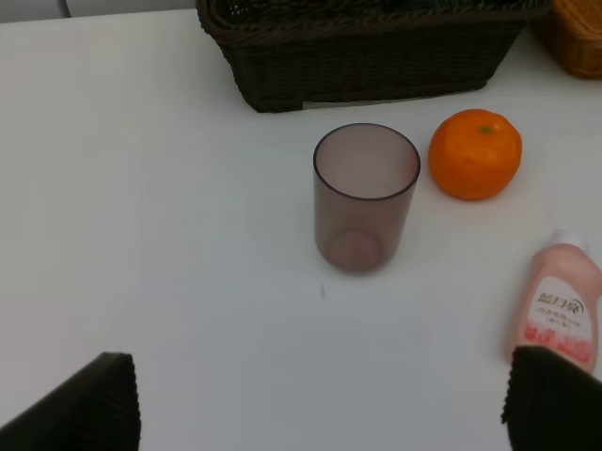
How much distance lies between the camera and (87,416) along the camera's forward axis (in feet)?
0.30

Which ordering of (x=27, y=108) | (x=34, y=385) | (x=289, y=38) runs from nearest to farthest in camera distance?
(x=34, y=385) < (x=289, y=38) < (x=27, y=108)

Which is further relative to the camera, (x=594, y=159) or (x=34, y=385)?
(x=594, y=159)

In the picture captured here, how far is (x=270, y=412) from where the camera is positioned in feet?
1.22

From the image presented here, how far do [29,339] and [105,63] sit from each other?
0.32 m

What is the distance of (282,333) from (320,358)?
0.03 metres

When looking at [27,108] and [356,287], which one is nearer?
[356,287]

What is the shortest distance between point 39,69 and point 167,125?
162mm

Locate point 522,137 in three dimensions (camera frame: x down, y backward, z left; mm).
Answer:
(-79, -541, -209)

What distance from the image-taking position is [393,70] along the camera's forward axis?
0.52 metres

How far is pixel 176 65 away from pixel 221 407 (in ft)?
1.22

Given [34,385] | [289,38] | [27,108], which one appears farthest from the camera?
[27,108]

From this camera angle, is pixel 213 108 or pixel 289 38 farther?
pixel 213 108

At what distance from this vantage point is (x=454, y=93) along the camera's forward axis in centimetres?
57.5

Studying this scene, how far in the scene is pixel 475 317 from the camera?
0.42 m

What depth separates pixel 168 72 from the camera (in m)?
0.59

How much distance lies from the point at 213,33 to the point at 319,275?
0.688 feet

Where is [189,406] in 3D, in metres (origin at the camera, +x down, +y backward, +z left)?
(0.120, -0.373, 0.071)

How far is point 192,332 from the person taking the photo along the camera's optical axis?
1.333 feet

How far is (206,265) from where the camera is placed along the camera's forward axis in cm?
44.2

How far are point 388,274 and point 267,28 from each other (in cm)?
21.4

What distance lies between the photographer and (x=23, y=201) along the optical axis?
0.48 meters

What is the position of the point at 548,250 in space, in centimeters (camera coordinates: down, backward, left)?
(2.1, -42.9, -18.5)
